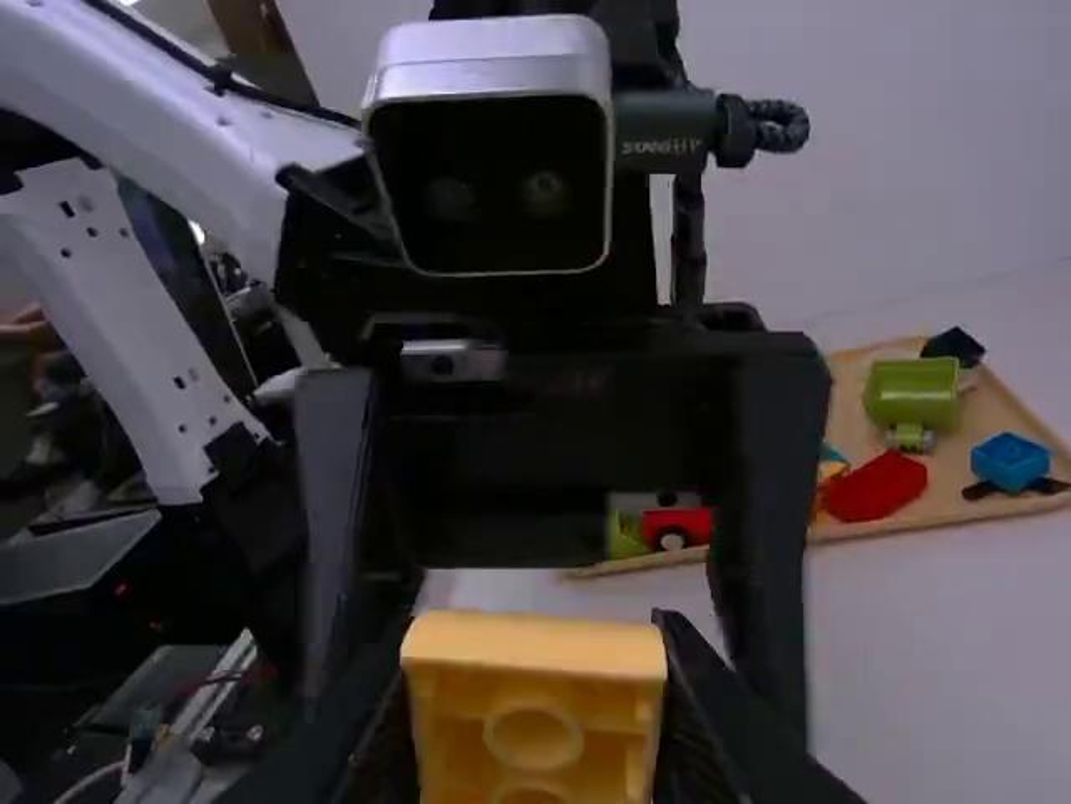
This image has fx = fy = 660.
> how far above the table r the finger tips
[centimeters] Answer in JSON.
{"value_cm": 26.4}
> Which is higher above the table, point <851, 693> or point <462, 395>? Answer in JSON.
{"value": "point <462, 395>"}
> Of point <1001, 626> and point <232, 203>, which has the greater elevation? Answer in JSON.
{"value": "point <232, 203>"}
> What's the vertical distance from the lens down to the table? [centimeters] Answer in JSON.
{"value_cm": 33.7}
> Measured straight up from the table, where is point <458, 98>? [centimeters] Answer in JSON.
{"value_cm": 33.5}
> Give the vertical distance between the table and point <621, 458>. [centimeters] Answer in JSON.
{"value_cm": 24.8}
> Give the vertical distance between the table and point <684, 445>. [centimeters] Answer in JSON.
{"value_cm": 24.9}
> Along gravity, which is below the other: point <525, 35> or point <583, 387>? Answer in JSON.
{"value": "point <583, 387>"}
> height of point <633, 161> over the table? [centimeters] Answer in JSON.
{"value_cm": 31.6}
